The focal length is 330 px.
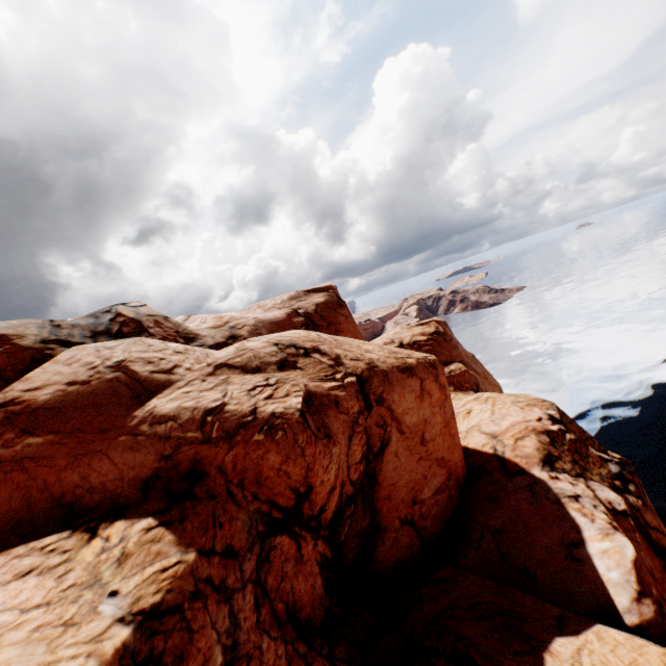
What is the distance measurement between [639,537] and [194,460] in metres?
19.6

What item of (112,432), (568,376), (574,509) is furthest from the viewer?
(568,376)

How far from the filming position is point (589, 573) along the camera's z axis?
13.3 meters

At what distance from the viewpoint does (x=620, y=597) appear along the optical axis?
12344 millimetres

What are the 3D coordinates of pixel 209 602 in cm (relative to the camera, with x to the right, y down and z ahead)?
(-317, 692, 856)

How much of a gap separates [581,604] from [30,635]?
17476 mm

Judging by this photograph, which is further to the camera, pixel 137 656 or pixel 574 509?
pixel 574 509

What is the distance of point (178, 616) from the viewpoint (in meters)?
7.82

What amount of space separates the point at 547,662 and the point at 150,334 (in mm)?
19497

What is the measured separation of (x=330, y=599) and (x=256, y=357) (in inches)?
382

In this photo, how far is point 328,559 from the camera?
459 inches

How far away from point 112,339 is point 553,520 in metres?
22.5

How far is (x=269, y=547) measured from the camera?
10570 millimetres

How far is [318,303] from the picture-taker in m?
25.7

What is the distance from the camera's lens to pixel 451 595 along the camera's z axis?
1176cm

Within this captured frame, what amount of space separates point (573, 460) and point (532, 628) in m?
10.6

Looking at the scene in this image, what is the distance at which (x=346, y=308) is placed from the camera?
86.9ft

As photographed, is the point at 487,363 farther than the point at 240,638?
Yes

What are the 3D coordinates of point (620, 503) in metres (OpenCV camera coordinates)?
(13.91, 8.22, 16.09)

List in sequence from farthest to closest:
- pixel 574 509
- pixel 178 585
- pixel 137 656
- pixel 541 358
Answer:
pixel 541 358 → pixel 574 509 → pixel 178 585 → pixel 137 656

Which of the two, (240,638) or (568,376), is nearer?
(240,638)

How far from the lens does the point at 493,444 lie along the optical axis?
20.8 meters

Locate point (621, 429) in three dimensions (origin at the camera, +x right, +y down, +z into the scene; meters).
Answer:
(34.71, 11.57, 40.03)
